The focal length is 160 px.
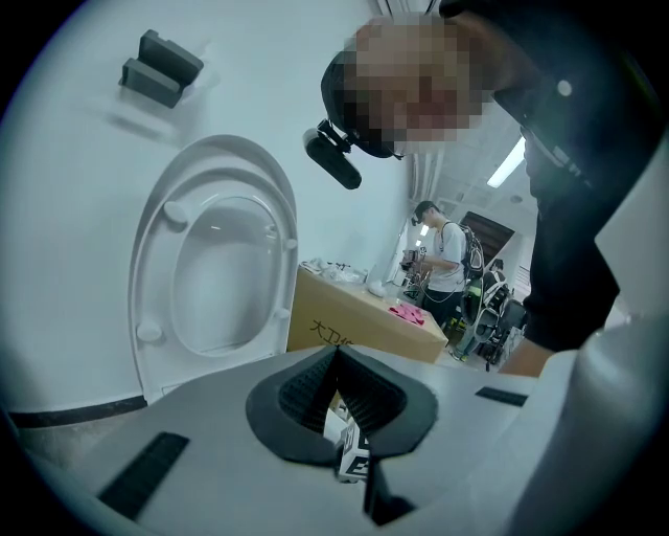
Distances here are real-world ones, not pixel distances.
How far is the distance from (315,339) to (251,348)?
1.713 feet

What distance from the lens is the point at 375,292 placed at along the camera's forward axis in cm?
120.3

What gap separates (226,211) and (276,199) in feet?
0.405

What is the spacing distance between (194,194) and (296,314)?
2.567 feet

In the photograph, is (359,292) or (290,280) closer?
(290,280)

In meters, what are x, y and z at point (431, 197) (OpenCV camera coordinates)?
(2.512, -1.782, 3.560)

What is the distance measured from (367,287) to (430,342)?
77.0 centimetres

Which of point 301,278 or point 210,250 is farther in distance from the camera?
point 301,278

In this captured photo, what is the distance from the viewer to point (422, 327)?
0.676m

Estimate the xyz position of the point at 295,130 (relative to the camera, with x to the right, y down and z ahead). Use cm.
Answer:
(-16.0, -54.9, 51.5)

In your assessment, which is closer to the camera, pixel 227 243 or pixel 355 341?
pixel 227 243

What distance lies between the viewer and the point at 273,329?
41.3cm

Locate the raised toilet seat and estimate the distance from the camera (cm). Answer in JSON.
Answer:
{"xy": [214, 262], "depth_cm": 30.0}

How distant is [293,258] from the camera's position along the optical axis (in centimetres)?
42.1

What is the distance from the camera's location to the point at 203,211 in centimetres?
22.6

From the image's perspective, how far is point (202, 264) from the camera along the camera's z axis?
275mm

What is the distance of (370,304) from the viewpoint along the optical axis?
743 mm

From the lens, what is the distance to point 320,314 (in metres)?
0.826
